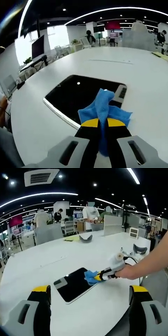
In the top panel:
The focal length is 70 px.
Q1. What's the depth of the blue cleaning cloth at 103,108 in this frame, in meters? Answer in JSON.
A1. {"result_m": 0.109}

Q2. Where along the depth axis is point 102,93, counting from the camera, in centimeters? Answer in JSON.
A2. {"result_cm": 13.6}

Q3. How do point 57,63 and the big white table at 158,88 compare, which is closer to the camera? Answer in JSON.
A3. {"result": "big white table at 158,88"}

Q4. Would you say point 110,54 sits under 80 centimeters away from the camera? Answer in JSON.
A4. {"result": true}

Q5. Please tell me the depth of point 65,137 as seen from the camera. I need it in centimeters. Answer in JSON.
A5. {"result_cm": 11.4}

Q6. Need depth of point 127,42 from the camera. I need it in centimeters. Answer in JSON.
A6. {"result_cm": 73.4}

